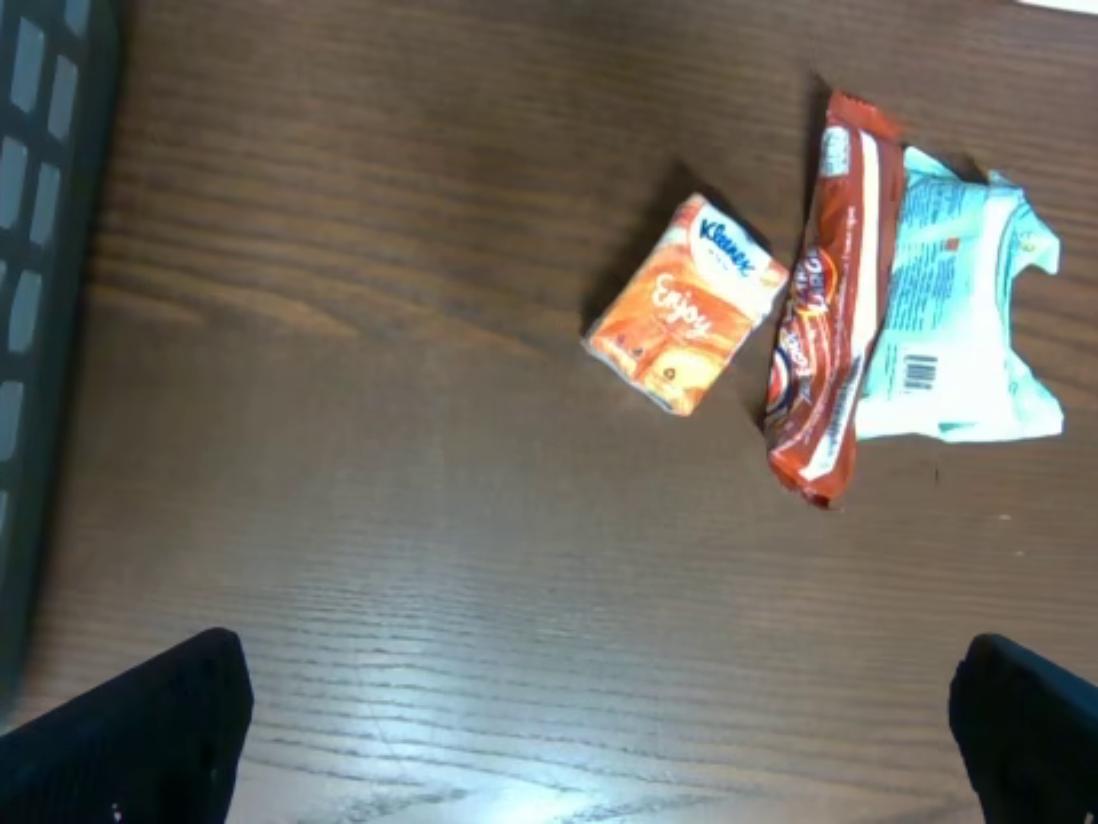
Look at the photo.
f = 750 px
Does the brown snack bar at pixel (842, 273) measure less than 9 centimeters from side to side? Yes.
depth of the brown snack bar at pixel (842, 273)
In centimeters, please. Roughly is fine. 30 centimeters.
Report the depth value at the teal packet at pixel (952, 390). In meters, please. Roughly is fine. 0.29 meters.
